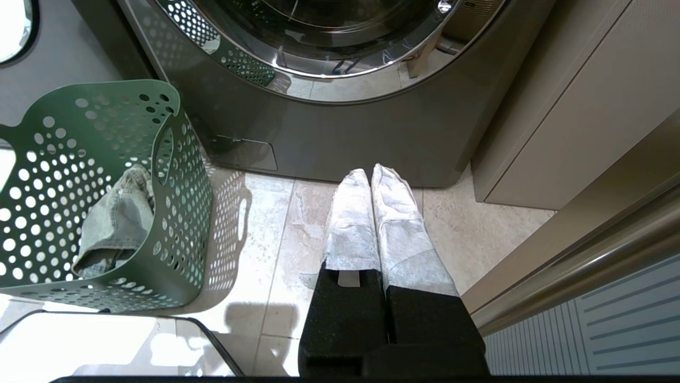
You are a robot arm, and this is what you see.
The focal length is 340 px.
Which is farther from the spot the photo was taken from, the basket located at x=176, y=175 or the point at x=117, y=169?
The point at x=117, y=169
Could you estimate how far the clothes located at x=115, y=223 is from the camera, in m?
0.685 metres
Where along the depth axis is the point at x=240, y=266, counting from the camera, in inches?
30.7 inches
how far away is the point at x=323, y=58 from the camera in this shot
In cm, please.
56.9 centimetres
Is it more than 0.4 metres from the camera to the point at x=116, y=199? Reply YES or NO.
YES
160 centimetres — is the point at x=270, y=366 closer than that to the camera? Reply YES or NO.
YES
